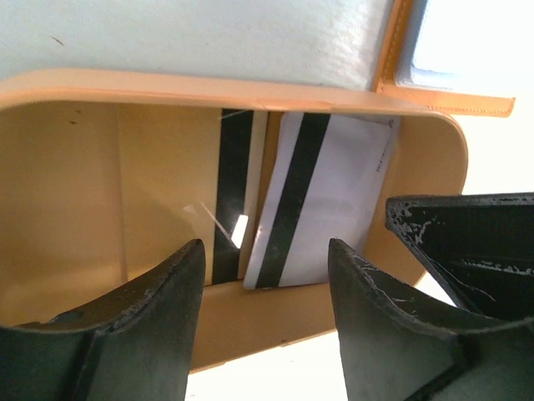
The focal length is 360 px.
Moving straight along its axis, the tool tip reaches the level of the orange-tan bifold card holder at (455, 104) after 8 centimeters.
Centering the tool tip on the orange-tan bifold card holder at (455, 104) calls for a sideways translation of 10 centimeters to the right.
